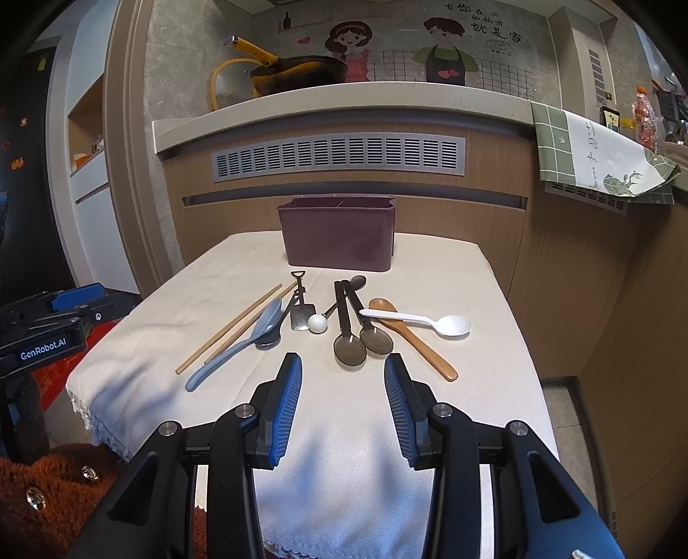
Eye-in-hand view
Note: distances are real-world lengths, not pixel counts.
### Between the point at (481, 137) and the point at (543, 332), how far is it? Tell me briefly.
That's roughly 21.2 inches.

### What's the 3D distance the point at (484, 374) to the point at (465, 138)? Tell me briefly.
The distance is about 17.4 inches.

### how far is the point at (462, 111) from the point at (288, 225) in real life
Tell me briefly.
I get 15.5 inches.

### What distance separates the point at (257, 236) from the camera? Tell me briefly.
The depth is 24.0 inches.

